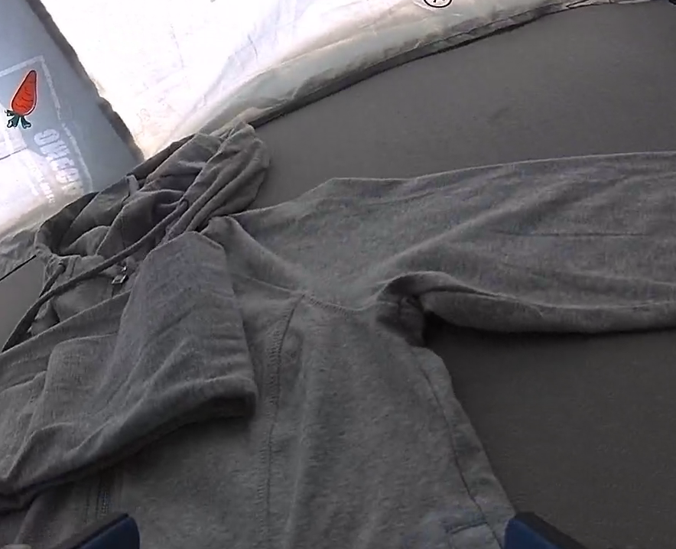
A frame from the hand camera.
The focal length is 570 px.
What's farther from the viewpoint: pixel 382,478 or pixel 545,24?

pixel 545,24

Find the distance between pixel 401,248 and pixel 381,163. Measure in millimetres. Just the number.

113

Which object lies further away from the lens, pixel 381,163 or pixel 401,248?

pixel 381,163

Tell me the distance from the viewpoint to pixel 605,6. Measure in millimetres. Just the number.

509

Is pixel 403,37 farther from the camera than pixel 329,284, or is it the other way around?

pixel 403,37

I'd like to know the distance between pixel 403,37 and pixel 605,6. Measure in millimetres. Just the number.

219

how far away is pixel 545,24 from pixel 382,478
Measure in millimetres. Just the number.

498

